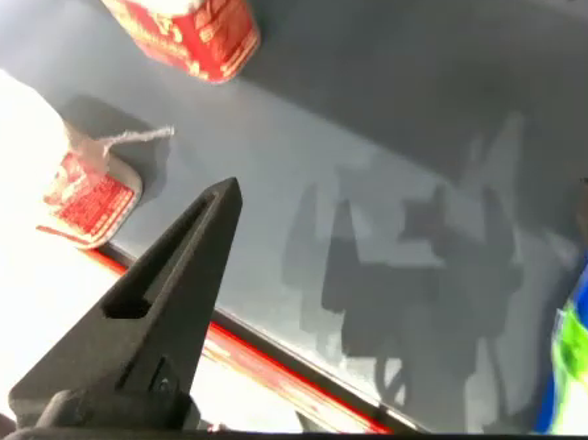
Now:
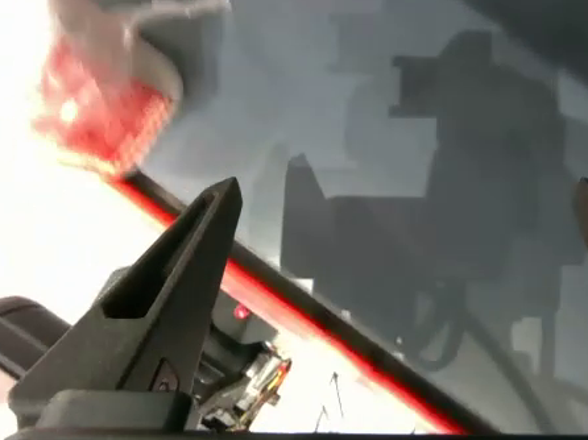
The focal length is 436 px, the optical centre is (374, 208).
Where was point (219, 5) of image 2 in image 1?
[167, 133]
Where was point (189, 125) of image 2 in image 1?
[146, 209]
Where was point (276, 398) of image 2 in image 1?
out of view
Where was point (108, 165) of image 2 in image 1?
[88, 235]
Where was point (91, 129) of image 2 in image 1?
[80, 208]
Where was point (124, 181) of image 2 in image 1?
[99, 251]
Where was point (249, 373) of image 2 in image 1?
out of view
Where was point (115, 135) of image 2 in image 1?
[95, 212]
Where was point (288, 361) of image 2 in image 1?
out of view
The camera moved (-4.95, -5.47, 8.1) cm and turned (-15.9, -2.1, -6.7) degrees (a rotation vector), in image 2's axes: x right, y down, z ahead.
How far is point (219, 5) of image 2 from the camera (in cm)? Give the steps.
Same point in image 1: (167, 133)
Lens distortion: small
Without the rotation = (167, 133) rotated by (15.9, 2.1, 6.7) degrees = (185, -25)
Shift in x = 185 − 219 = -34 px
Pixels from centre = 185 − 374 = -189 px
Depth = (focal length × move right − pixels from centre × move ahead) ÷ shift = (436 × (-4.95) − (-189) × 8.1) ÷ (-34) = (-2158.2 − (-1530.9)) ÷ (-34) = -627.3 ÷ (-34) = 18.4 cm
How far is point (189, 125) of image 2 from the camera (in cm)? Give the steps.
Same point in image 1: (146, 209)
Lens distortion: small
Without the rotation = (146, 209) rotated by (15.9, 2.1, 6.7) degrees = (165, 59)
Shift in y = 59 − 125 = -66 px
Pixels from centre = 59 − 208 = -149 px
Depth = (focal length × move down − pixels from centre × move ahead) ÷ shift = (436 × (-5.47) − (-149) × 8.1) ÷ (-66) = (-2384.92 − (-1206.9)) ÷ (-66) = -1178.02 ÷ (-66) = 17.8 cm
